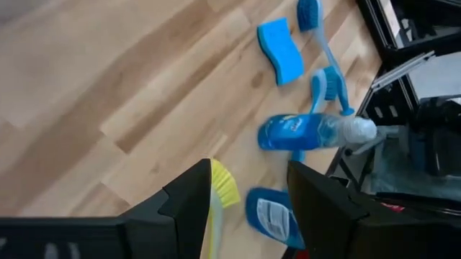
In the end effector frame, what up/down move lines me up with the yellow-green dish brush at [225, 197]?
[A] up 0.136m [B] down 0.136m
B
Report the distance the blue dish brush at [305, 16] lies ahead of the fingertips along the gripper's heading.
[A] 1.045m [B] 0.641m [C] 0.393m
C
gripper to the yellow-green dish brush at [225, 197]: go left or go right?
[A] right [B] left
B
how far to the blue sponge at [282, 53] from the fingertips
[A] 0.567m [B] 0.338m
B
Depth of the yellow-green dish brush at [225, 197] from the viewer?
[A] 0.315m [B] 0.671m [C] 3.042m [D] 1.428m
A
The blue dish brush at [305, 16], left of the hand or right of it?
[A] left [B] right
B
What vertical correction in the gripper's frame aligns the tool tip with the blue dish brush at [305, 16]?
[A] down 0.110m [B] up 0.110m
B
